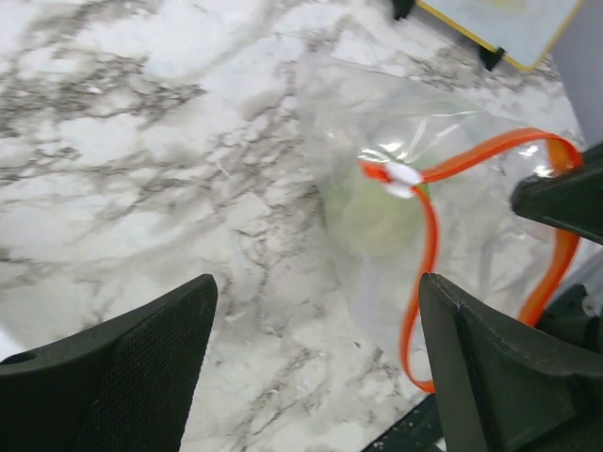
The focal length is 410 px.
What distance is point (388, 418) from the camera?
16.09 inches

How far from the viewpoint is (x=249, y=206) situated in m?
0.388

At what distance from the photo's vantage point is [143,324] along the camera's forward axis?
0.097 meters

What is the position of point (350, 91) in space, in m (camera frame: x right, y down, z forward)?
(0.055, -0.149, 0.452)

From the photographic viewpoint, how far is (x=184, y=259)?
358 millimetres

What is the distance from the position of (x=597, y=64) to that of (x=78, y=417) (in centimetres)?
78.8

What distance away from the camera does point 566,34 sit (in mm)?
624

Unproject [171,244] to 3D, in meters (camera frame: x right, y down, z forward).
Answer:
(-0.109, 0.016, 0.357)

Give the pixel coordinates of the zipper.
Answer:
[430, 246]

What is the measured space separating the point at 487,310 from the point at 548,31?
1.879 ft

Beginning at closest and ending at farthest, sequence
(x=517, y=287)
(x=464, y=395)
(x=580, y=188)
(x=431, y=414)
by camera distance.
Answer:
(x=464, y=395)
(x=580, y=188)
(x=431, y=414)
(x=517, y=287)

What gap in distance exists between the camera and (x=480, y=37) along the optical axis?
51.0 centimetres

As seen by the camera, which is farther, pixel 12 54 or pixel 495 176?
pixel 495 176

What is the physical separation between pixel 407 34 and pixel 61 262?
17.63 inches

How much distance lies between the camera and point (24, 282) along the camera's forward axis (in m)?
0.314

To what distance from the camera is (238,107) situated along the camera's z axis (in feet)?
1.310

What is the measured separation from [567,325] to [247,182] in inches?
16.65
